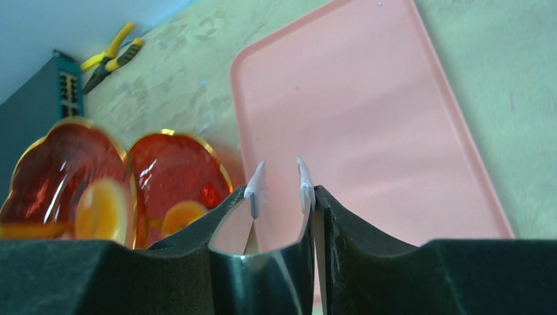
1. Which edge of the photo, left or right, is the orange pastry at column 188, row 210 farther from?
Right.
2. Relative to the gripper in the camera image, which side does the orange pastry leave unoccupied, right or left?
Right.
